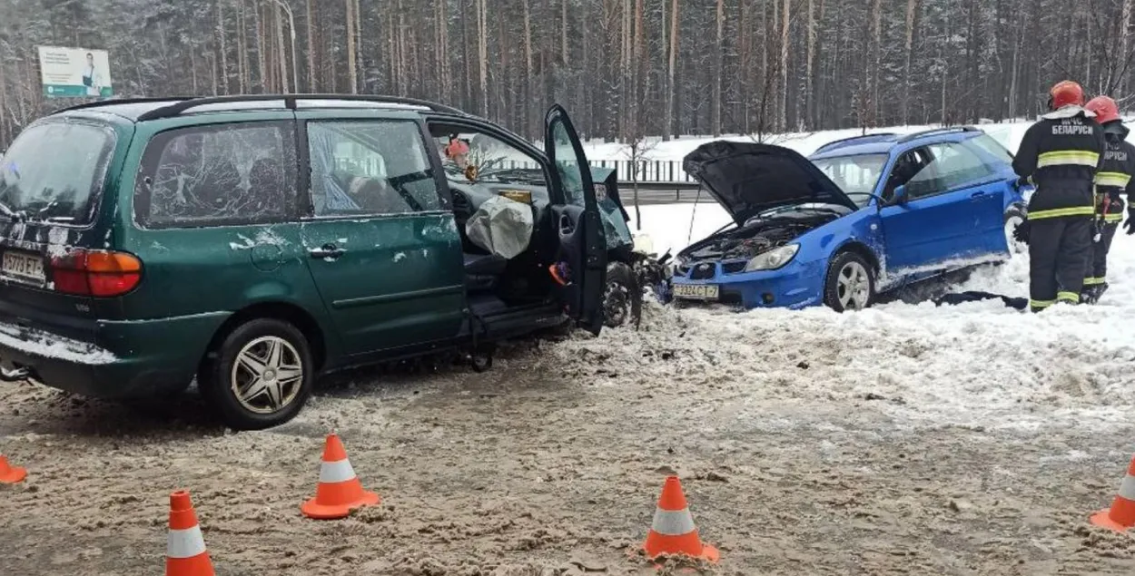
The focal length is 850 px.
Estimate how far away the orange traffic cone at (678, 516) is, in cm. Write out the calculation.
Edges: (669, 475), (715, 562)
Physical size ≈ 35.3 cm
Size in the image = √((715 − 669)² + (562 − 475)²) = 98 px
Distance = focal length × physical size ÷ size in the image = 850 × 35.3 ÷ 98 = 306.2 cm
